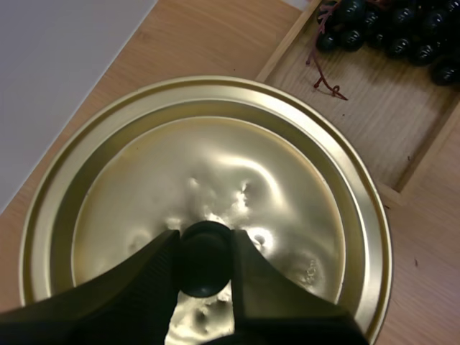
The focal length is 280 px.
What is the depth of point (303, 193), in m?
0.141
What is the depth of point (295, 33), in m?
0.250
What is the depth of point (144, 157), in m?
0.143
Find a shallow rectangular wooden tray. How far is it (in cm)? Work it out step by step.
Pixel: (398, 118)
Opposite edges: (280, 44), (433, 156)
Apparent size = √((433 - 280)² + (156 - 44)²) = 190 px
Actual size ≈ 15.9 cm
Depth = focal length · actual size / apparent size = 280 · 15.9 / 190 = 23.4 cm
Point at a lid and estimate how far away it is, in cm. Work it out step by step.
Pixel: (224, 150)
Opposite edges: (42, 180), (385, 219)
Apparent size = √((385 - 42)² + (219 - 180)²) = 345 px
Actual size ≈ 16.2 cm
Depth = focal length · actual size / apparent size = 280 · 16.2 / 345 = 13.1 cm
